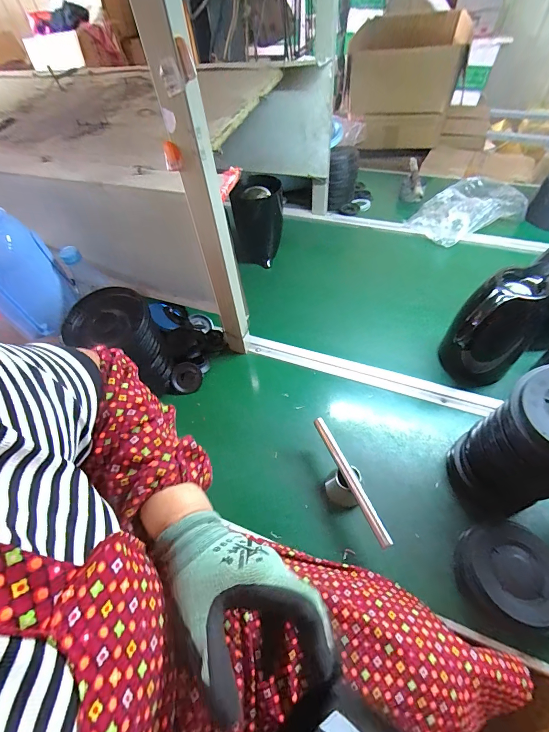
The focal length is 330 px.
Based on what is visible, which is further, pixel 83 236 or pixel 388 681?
pixel 83 236

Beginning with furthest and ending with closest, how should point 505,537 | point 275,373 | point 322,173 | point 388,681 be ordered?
point 322,173, point 275,373, point 505,537, point 388,681

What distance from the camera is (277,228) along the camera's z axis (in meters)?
0.84

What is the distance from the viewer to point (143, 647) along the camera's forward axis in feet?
0.71

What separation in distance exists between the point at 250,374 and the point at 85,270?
41.5 centimetres

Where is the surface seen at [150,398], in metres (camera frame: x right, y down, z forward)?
(-0.137, 0.036, 0.363)

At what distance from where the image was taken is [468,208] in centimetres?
87.2

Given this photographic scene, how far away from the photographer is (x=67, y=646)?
179 mm

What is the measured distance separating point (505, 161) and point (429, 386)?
4.273 ft

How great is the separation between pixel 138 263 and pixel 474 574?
77.4cm

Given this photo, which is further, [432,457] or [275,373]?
[275,373]

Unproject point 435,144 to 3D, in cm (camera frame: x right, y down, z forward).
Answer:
(73.8, -101.4, 149.6)

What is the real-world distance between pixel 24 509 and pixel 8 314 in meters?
0.48

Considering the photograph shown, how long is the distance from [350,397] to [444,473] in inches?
7.91

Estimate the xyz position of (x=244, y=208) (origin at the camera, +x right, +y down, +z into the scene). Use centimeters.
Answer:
(-7.3, -37.8, 78.4)

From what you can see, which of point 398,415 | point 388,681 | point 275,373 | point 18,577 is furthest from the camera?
point 275,373

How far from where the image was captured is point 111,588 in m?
0.21

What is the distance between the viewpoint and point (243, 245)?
85.6cm

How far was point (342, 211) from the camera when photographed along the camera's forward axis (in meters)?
1.04

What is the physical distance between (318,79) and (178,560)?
0.97m

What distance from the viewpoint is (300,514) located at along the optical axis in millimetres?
519

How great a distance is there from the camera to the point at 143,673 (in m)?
0.21

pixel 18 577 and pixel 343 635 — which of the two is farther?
pixel 343 635
